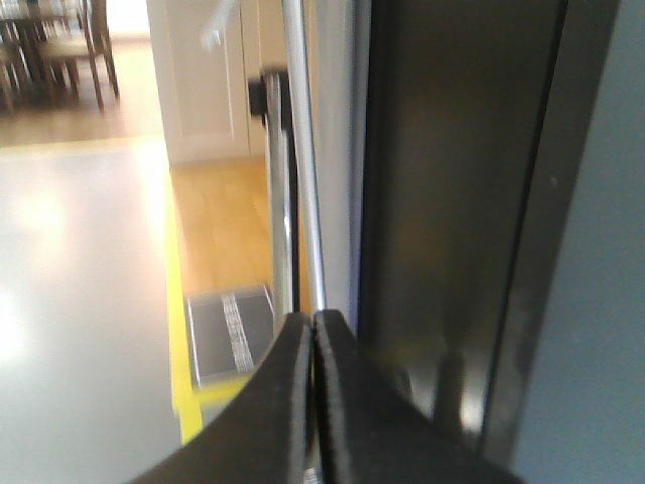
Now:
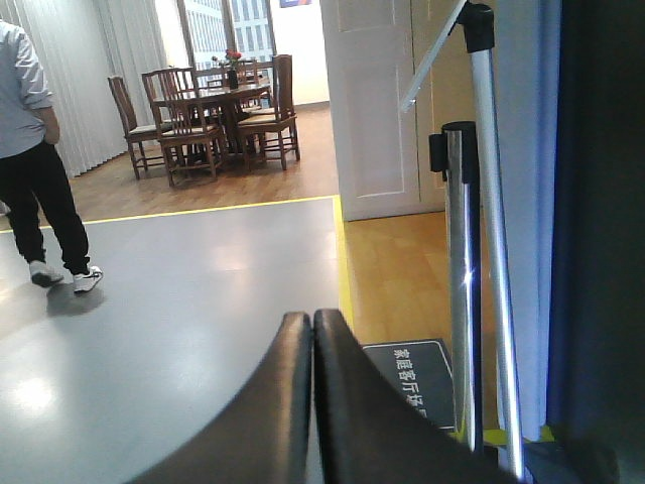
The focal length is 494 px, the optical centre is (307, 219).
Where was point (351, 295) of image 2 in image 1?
[178, 246]
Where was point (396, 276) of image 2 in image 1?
[225, 223]
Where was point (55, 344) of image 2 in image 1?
out of view
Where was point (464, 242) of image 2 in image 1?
[282, 191]
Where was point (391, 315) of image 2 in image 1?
[219, 261]
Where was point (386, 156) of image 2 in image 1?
[214, 99]
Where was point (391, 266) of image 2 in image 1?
[220, 213]
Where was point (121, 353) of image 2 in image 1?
out of view
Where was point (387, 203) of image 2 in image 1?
[216, 147]
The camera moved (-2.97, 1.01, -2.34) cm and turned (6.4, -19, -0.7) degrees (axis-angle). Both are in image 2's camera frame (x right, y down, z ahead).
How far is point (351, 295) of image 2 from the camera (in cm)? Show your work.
Same point in image 1: (178, 246)
Lens distortion: small
With the camera's turn undone = (178, 246) rotated by (-6.4, 19, 0.7) degrees = (344, 300)
Parallax in x = 344 - 351 = -7 px, too small to triangulate
Estimated depth ≈ 211.9 cm
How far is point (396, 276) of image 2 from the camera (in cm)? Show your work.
Same point in image 1: (225, 223)
Lens distortion: small
With the camera's turn undone = (225, 223) rotated by (-6.4, 19, 0.7) degrees = (390, 279)
Parallax in x = 390 - 396 = -6 px, too small to triangulate
Estimated depth ≈ 222.4 cm
